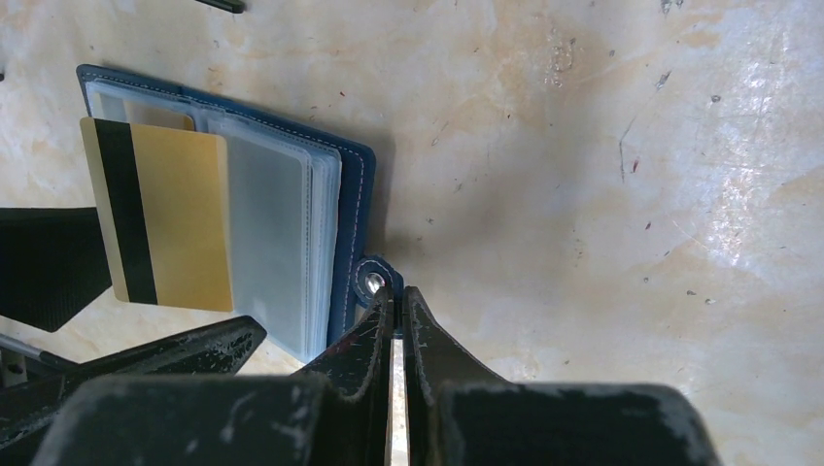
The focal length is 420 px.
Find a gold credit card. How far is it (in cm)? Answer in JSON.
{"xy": [155, 165], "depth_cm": 16.3}
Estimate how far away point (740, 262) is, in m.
0.12
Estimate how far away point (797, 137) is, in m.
0.10
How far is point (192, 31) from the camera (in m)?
0.17
